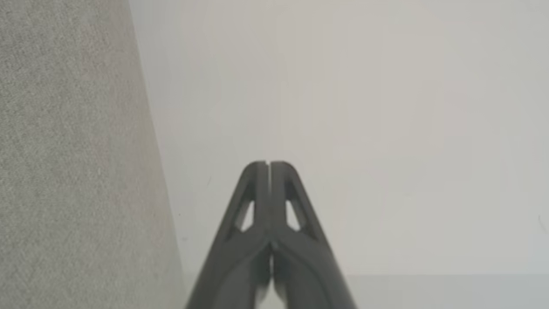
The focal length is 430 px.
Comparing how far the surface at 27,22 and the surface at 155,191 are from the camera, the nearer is the surface at 27,22.
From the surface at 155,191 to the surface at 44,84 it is twenty-four centimetres.
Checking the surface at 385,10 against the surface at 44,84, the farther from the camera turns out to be the surface at 385,10.
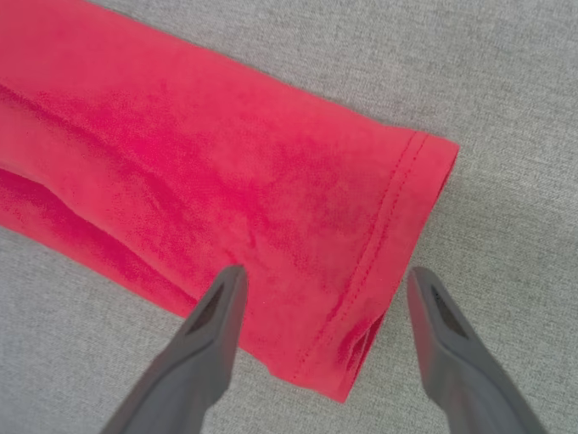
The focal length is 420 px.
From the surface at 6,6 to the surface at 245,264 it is seventeen centimetres.
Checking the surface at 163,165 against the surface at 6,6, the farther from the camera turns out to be the surface at 6,6.
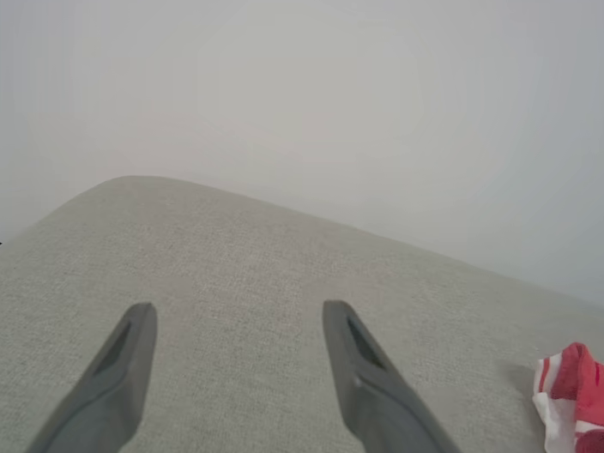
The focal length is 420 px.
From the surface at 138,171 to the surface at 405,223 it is forty-five centimetres.
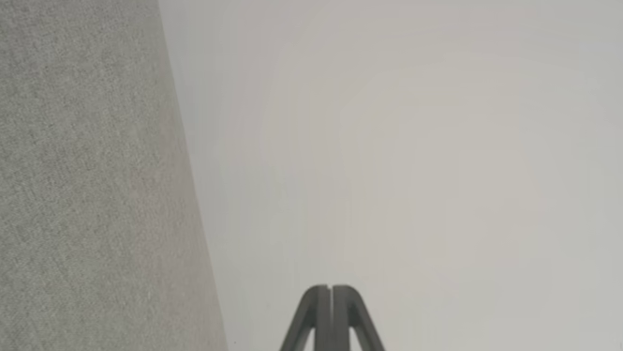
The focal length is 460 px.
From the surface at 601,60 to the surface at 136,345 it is forty-six centimetres.
